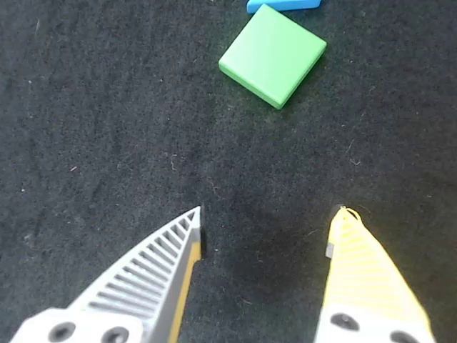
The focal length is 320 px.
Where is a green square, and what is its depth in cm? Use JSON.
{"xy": [273, 53], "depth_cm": 14.7}
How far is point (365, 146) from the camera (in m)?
0.144
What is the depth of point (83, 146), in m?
0.160
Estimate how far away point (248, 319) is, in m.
0.140
